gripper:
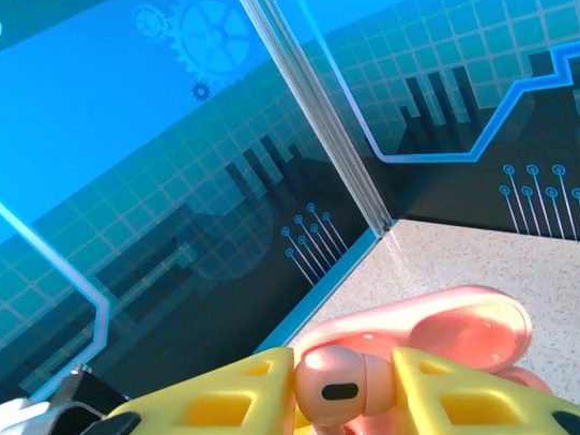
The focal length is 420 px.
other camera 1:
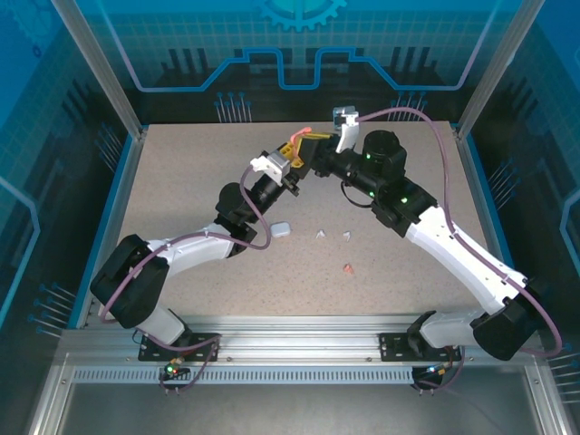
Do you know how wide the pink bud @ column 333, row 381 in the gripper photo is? I'd put it at 0.020 m.
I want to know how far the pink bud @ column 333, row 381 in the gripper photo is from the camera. 0.082 m from the camera.
